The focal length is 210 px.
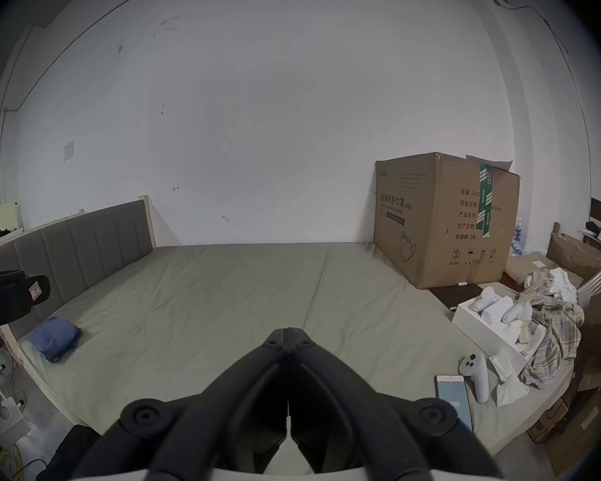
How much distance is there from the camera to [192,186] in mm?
1172

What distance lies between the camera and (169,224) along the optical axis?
48.55 inches

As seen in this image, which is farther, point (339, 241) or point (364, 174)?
point (339, 241)

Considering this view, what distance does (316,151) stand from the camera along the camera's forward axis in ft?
3.70

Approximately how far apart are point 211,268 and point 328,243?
686 millimetres

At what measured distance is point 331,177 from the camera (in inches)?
46.19

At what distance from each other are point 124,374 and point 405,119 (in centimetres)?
168.1

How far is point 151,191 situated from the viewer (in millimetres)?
1165

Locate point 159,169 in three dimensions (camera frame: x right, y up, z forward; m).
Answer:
(-0.938, 0.491, 1.126)

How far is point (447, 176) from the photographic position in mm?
577

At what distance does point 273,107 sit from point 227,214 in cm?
71.4

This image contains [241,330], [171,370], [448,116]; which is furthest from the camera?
[448,116]

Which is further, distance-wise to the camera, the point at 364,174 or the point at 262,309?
the point at 364,174

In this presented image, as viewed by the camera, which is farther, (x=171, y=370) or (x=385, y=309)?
(x=385, y=309)

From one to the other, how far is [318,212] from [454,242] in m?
0.77

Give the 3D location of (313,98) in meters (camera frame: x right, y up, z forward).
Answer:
(0.088, 0.827, 1.030)

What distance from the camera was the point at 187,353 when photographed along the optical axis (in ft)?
1.33

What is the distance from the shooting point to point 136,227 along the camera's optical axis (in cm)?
104.5

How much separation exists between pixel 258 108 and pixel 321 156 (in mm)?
475

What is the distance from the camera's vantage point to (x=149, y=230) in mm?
1191

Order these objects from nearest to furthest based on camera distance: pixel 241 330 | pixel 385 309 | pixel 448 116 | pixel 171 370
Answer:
pixel 171 370, pixel 241 330, pixel 385 309, pixel 448 116

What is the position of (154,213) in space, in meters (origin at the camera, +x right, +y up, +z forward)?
(-1.026, 0.195, 1.210)

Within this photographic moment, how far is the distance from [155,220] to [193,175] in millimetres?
443
